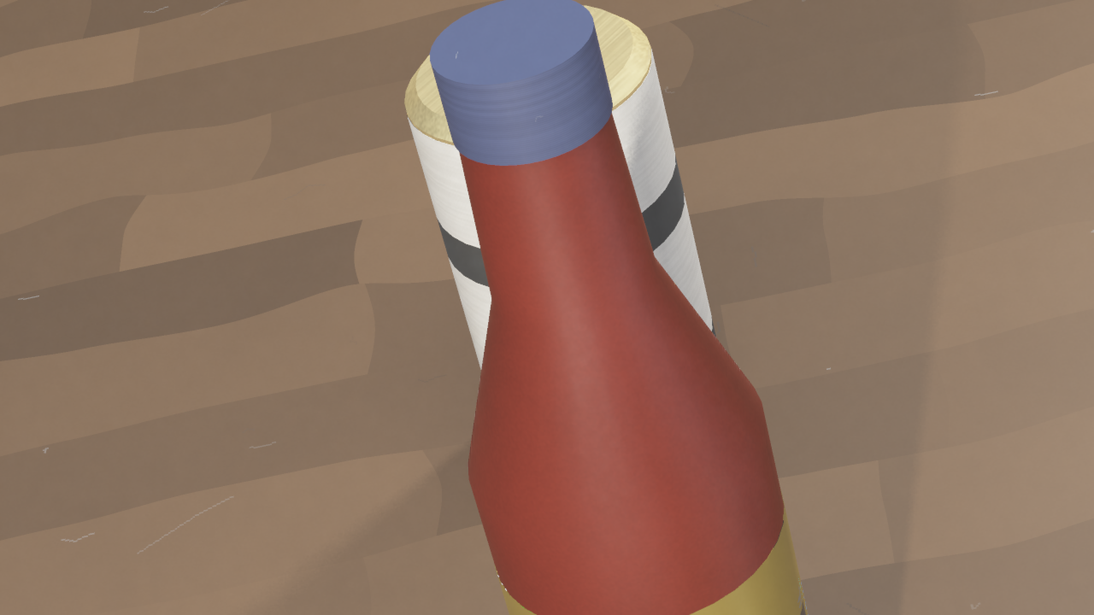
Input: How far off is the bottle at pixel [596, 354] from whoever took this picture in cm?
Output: 48.6 cm
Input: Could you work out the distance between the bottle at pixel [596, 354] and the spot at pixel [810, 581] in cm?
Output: 21.3 cm
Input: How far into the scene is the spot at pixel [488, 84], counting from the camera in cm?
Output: 45.7 cm
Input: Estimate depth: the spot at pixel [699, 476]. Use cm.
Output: 49.7 cm
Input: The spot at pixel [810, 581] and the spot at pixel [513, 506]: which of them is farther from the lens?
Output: the spot at pixel [810, 581]
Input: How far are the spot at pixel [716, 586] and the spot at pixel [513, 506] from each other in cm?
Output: 4.3 cm
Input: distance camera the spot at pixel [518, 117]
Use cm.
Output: 46.0 cm
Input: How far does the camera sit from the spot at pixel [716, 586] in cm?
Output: 50.9 cm
